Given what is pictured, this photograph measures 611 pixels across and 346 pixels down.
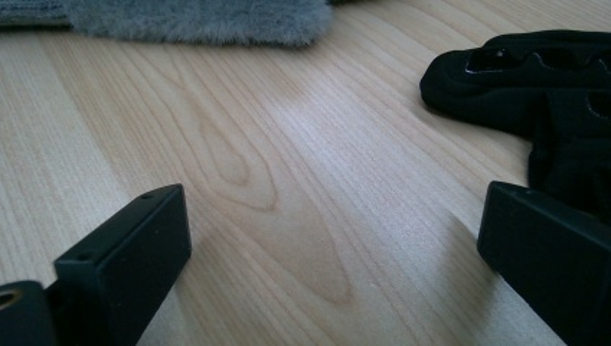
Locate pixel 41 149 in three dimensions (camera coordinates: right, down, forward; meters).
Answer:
(-0.096, -0.009, 0.114)

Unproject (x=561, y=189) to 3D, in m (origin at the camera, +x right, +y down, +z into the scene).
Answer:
(0.077, 0.005, 0.094)

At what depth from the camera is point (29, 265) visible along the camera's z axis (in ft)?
0.309

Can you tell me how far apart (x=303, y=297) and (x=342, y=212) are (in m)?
0.029

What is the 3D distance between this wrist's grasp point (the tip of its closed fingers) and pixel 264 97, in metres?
0.046

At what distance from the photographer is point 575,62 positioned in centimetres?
10.8

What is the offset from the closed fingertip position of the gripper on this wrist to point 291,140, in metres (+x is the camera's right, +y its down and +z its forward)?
(-0.014, -0.018, 0.003)

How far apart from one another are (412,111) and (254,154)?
0.063 m

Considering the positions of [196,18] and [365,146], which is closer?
[365,146]

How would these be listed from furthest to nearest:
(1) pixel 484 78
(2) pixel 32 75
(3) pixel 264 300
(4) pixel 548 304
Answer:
1. (2) pixel 32 75
2. (1) pixel 484 78
3. (3) pixel 264 300
4. (4) pixel 548 304

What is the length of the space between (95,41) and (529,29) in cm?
19.9

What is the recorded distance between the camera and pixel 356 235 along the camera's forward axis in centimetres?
9.9

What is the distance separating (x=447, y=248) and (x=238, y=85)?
0.320 ft

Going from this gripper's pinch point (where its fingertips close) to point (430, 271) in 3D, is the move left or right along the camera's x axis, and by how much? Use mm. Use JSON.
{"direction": "right", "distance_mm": 29}

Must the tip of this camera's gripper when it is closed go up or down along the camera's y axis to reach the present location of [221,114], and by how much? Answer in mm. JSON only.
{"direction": "up", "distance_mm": 29}

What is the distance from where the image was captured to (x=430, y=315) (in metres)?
0.088

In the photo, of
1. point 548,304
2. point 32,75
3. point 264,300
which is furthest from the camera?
point 32,75

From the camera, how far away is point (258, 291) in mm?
91

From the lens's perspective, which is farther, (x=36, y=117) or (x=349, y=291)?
(x=36, y=117)

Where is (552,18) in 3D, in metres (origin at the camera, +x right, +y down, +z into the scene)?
(0.117, -0.073, 0.148)

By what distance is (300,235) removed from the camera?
0.099m

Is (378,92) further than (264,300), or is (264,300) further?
(378,92)

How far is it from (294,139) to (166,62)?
68 millimetres

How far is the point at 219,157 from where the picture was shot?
0.112 m

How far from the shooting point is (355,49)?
0.138 meters

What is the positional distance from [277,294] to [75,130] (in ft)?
0.320

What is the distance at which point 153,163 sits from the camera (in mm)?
111
